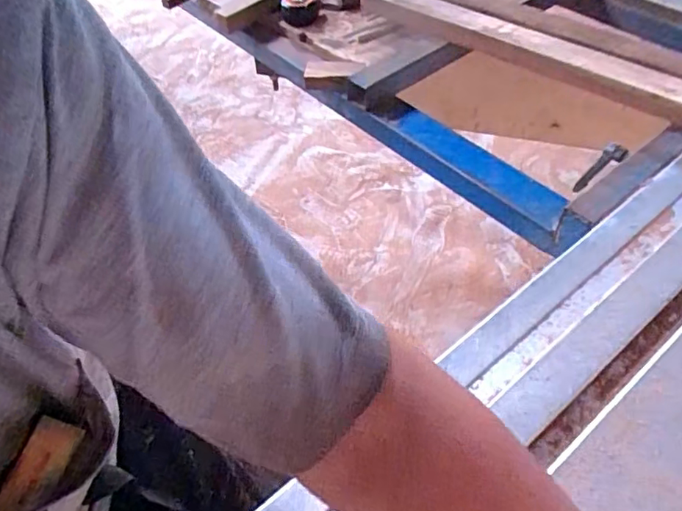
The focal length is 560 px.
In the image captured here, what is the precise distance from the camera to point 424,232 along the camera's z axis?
1704mm

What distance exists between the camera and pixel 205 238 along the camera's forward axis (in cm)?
20.7

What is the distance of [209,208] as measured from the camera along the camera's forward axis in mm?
214

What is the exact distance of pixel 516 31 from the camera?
79.7cm

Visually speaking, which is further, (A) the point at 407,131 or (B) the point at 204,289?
(A) the point at 407,131

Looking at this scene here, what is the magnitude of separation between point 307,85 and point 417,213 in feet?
3.04

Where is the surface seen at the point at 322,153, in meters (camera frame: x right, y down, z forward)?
(-0.061, -0.333, 1.841)

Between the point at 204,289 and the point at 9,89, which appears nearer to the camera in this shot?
the point at 9,89

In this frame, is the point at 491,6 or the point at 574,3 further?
the point at 574,3

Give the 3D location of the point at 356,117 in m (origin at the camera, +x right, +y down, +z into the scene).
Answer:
(0.022, -0.200, 0.817)

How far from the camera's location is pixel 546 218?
661mm

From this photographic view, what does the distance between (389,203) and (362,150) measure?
237 millimetres

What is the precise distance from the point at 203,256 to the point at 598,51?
2.368 ft

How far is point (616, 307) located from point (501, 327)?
0.375ft

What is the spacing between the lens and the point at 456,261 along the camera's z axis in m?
1.59

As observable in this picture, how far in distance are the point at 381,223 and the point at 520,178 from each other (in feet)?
3.05

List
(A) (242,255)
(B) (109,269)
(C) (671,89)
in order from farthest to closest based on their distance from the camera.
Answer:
(C) (671,89) → (A) (242,255) → (B) (109,269)

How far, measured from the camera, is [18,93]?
15.8 centimetres

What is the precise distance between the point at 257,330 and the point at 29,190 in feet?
0.30

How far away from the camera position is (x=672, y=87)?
708 mm

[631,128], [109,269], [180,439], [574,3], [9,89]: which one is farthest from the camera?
[631,128]

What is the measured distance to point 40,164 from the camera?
0.17 m

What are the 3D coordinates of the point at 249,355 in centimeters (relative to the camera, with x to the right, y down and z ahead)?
(-3.4, 3.8, 21.2)
